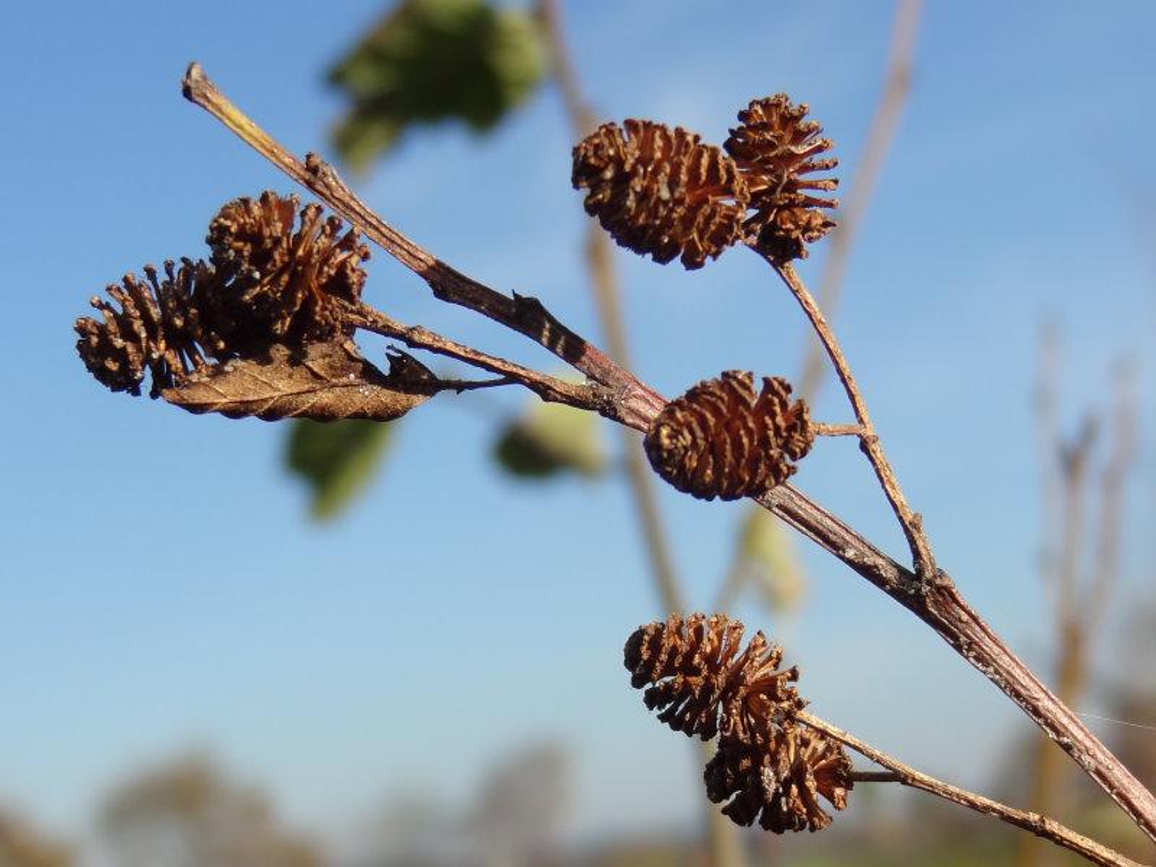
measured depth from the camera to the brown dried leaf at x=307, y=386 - 16.2 cm
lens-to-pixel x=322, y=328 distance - 16.2 cm
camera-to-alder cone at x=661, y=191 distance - 15.5 cm
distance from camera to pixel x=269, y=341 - 16.4 cm
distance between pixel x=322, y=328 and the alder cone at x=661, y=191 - 3.2 cm
